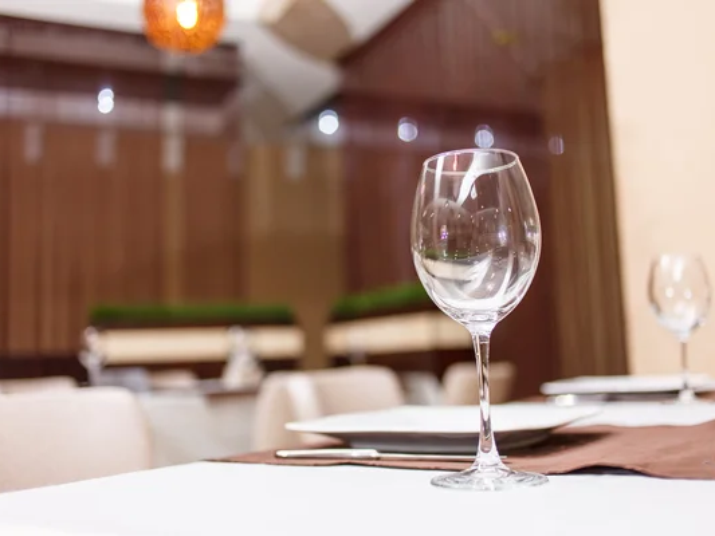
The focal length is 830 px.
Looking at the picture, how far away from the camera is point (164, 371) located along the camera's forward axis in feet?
19.0

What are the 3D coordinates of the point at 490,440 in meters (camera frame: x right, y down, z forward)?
(0.09, 0.12, 0.59)

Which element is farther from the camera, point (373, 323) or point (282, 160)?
point (282, 160)

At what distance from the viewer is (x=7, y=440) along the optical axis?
96 centimetres

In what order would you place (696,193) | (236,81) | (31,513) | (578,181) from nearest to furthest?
(31,513), (696,193), (578,181), (236,81)

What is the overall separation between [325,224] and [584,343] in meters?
4.53

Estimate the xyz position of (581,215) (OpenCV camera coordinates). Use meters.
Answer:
(1.02, -0.24, 3.76)

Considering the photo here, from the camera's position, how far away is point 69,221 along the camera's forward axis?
6.77m

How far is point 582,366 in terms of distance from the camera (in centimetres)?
376

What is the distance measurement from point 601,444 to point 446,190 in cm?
30

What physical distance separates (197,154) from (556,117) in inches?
157

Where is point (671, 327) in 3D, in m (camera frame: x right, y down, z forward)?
(0.48, 0.09, 1.27)

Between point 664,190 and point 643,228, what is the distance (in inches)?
4.6

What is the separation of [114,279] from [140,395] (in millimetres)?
4200

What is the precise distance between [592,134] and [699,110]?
1.77m

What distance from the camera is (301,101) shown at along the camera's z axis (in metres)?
7.88

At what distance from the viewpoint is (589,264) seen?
3.73 metres

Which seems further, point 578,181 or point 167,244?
point 167,244

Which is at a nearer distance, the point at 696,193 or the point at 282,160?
the point at 696,193

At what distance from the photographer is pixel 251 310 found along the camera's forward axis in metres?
6.37

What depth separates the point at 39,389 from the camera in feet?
13.2

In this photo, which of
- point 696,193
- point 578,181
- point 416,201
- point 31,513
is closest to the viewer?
point 31,513

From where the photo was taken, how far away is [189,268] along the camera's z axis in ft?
23.6
